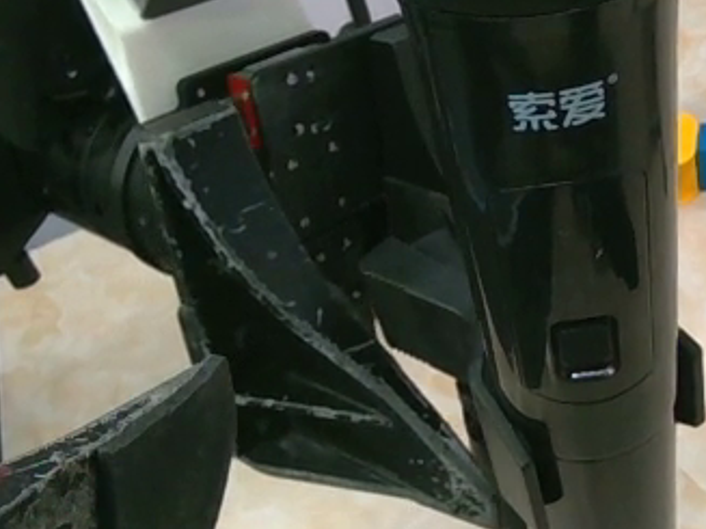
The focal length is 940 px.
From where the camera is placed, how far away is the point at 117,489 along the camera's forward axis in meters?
0.111

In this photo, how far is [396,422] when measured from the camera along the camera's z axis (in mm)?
229

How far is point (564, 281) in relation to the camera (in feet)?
0.507

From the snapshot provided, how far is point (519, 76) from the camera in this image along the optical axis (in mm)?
132

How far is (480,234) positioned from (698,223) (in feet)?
1.407

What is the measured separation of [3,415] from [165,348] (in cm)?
10.0

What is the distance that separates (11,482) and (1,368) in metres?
0.570

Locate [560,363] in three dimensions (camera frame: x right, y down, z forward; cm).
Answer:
(3.8, 1.8, 16.6)

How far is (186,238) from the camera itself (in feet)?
0.753

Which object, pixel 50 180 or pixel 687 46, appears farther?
pixel 687 46

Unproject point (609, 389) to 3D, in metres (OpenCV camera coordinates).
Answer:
(0.048, 0.023, 0.169)

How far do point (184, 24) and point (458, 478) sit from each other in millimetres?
129

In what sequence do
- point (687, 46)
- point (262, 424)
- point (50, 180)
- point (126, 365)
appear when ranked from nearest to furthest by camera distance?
point (262, 424)
point (50, 180)
point (126, 365)
point (687, 46)

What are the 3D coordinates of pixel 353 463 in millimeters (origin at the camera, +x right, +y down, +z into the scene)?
(1, 52, 247)

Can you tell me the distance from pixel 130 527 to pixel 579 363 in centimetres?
8.4

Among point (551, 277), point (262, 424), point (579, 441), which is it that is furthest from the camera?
point (262, 424)

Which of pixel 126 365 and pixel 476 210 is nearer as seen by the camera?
pixel 476 210

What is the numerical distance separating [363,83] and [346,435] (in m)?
0.095

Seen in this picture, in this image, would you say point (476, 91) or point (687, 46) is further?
point (687, 46)

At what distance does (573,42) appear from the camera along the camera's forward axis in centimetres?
12.7

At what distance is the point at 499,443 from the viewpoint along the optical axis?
0.642 feet

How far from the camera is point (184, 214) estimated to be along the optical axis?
226 millimetres

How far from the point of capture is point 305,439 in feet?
0.832
